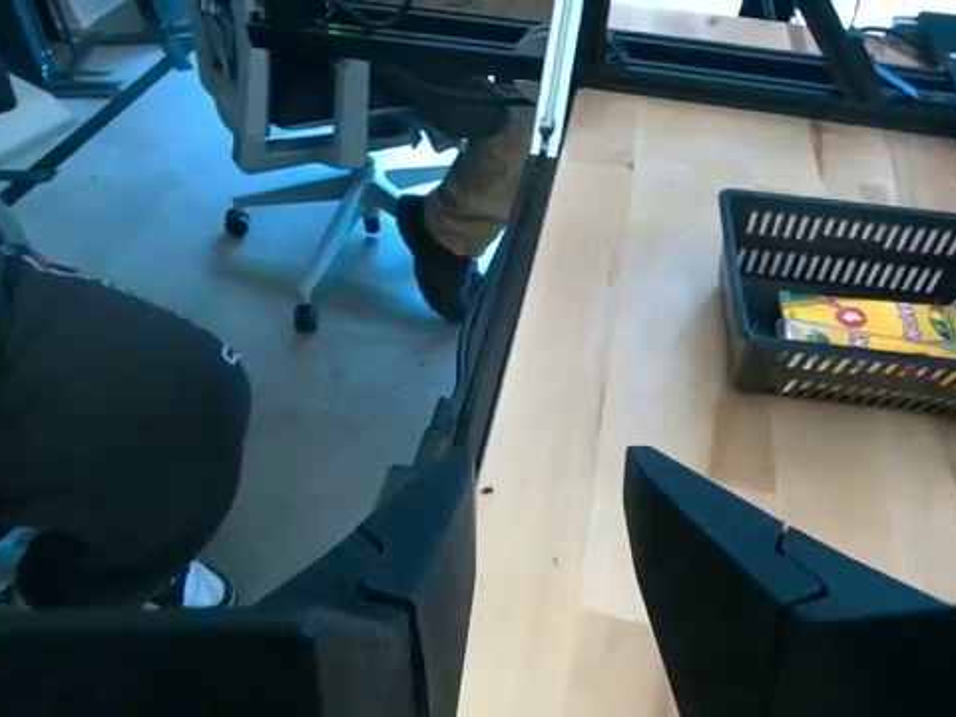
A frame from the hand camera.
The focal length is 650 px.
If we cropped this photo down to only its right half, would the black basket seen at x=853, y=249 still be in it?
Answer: yes
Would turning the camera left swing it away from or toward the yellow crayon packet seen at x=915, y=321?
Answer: away from
